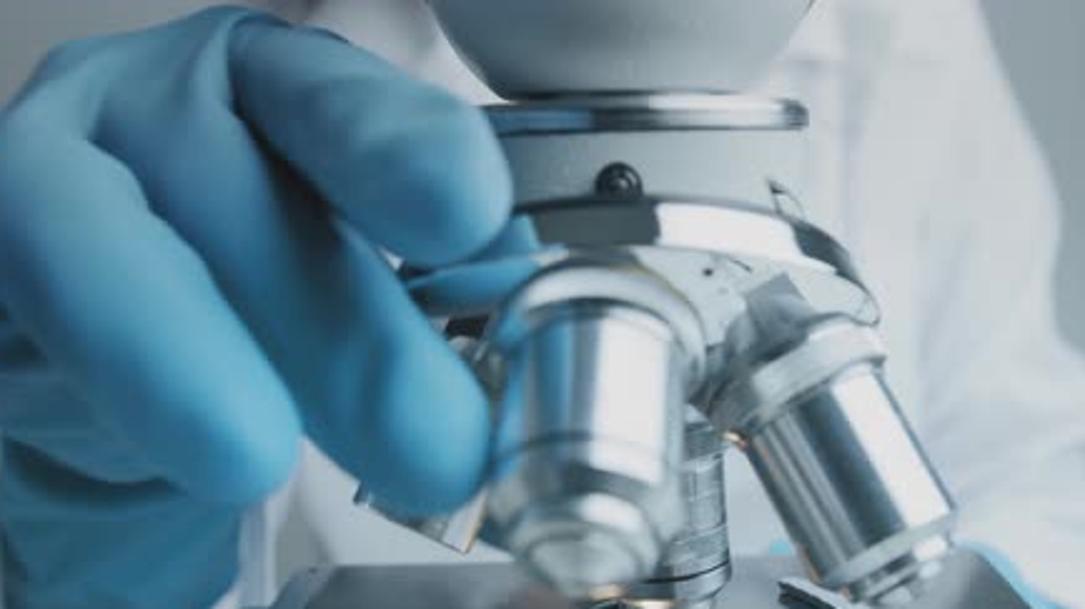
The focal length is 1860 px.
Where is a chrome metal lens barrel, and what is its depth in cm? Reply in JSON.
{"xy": [592, 424], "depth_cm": 23.2}
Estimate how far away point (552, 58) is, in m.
0.272
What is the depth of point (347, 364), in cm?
26.5
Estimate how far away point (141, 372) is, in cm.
24.8
